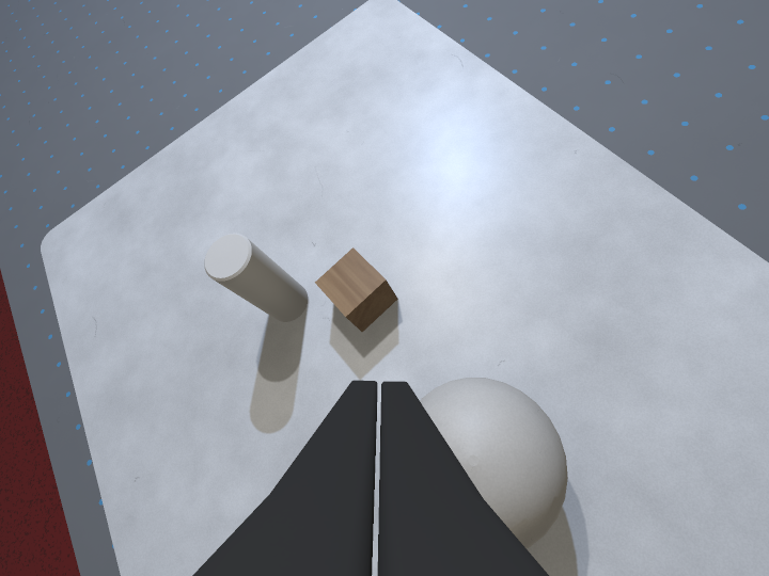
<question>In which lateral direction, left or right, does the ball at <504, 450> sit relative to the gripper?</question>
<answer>right</answer>
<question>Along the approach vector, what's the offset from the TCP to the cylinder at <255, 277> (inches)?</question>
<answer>4.0 inches</answer>
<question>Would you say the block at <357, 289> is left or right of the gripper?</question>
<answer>left</answer>
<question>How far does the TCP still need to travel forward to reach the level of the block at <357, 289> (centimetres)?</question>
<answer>11.2 centimetres</answer>
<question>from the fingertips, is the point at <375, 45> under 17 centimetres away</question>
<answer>no</answer>
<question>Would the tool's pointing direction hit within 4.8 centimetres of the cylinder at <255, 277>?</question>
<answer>no</answer>
